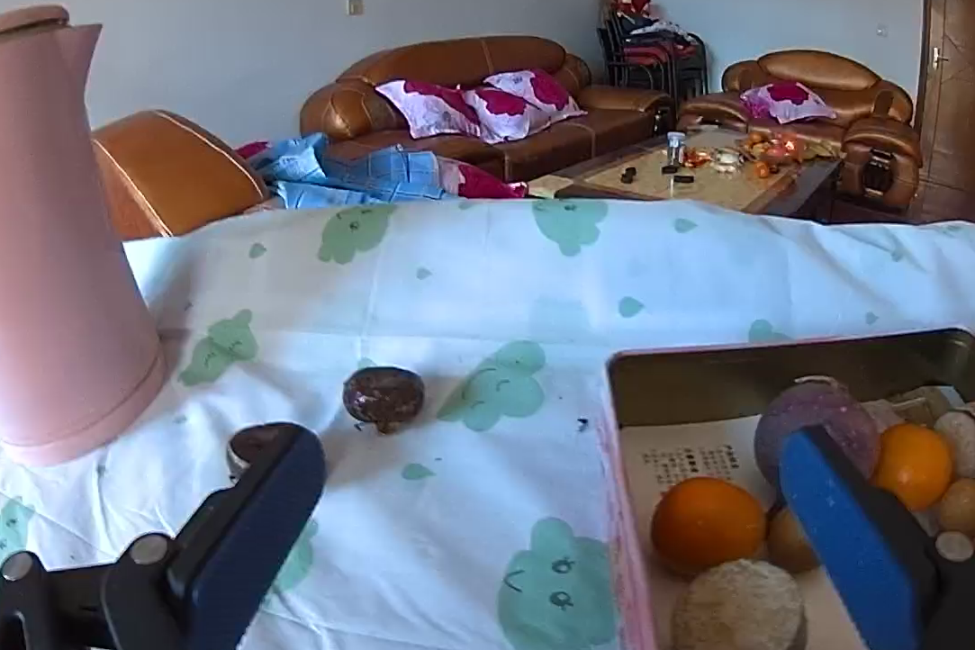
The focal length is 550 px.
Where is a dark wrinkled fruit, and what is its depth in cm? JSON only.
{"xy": [383, 398], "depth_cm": 23.8}
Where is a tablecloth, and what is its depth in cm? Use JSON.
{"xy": [432, 603], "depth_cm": 16.4}
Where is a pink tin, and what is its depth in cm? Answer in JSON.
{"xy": [630, 558], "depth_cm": 13.9}
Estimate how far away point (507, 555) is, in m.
0.185
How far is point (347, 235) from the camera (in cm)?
32.9
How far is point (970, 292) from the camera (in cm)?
27.6
